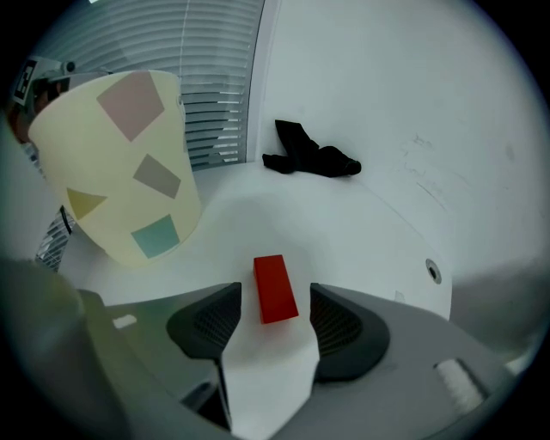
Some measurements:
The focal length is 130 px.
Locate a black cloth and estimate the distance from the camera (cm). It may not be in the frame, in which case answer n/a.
column 308, row 158, 36.7 cm
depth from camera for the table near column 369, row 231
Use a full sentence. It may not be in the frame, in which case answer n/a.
The z-distance from the camera to the table near column 369, row 231 is 22.0 cm.
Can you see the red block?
Yes
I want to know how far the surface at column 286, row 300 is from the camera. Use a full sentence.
From the look of it, the surface at column 286, row 300 is 9.9 cm from the camera.
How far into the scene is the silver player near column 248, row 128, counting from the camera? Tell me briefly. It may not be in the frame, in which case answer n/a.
n/a
